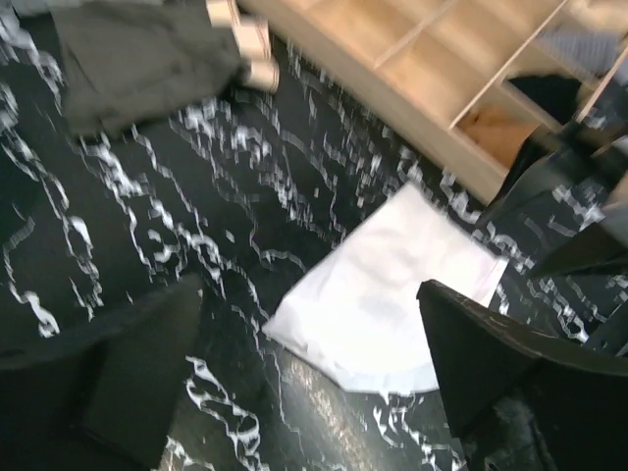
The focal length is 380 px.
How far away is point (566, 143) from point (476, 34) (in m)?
0.371

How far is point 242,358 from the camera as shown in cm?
33.4

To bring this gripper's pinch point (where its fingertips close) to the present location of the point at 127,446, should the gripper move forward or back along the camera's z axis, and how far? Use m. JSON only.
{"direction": "back", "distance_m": 0.057}

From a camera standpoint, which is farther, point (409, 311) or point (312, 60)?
point (312, 60)

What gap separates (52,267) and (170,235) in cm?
10.1

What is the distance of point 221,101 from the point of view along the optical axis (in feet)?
1.401

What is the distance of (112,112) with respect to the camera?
1.245 feet

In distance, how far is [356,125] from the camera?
0.453 meters

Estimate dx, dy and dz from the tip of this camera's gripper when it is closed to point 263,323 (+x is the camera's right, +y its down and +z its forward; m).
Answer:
(-0.045, 0.057, 0.200)

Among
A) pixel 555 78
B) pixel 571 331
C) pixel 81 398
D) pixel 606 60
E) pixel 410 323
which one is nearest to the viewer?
pixel 81 398

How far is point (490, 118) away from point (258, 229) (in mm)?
303

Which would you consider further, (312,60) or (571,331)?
(312,60)

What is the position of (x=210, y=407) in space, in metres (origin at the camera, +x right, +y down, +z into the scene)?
(-0.087, 0.140, 0.315)

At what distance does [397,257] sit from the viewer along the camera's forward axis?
1.306ft

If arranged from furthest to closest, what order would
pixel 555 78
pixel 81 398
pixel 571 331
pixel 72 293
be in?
pixel 555 78
pixel 571 331
pixel 72 293
pixel 81 398

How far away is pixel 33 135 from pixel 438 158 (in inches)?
16.79

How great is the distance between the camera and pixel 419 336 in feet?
1.223

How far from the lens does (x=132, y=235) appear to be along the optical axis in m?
0.353

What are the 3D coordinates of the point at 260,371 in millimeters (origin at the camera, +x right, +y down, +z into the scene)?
(-48, 115, 333)

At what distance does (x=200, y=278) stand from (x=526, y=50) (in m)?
0.501

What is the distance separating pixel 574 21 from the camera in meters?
0.548

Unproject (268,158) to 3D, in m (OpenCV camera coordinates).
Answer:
(-0.051, -0.087, 0.412)

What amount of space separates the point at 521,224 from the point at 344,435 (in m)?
0.311

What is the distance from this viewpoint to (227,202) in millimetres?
385

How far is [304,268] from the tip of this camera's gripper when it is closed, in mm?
227

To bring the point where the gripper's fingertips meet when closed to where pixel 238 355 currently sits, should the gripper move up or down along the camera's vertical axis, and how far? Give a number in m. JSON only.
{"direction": "down", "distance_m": 0.083}
